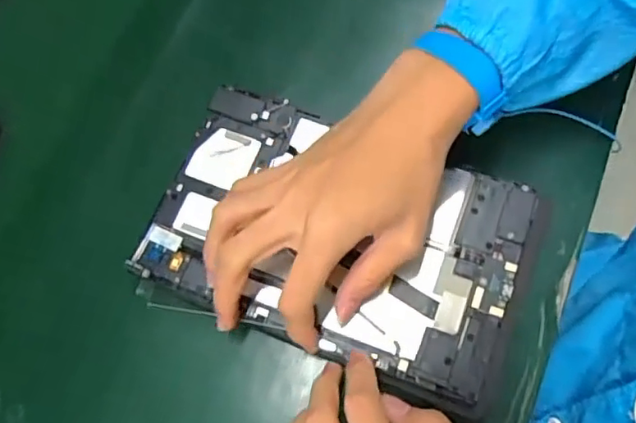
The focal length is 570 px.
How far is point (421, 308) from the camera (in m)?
0.378
